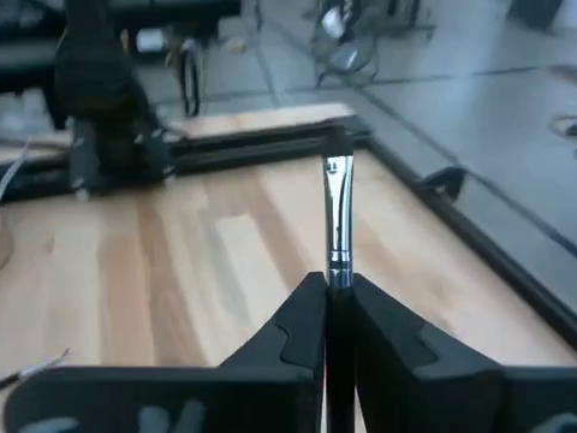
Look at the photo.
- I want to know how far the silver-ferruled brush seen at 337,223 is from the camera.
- 9.4 cm.
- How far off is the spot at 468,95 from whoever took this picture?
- 315.6 cm.
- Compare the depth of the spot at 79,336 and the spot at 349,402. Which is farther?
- The spot at 79,336.
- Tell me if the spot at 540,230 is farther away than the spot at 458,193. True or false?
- True.
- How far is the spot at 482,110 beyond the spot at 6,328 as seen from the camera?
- 261.4 cm.
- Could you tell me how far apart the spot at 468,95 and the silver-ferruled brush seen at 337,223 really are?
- 353.5 cm.
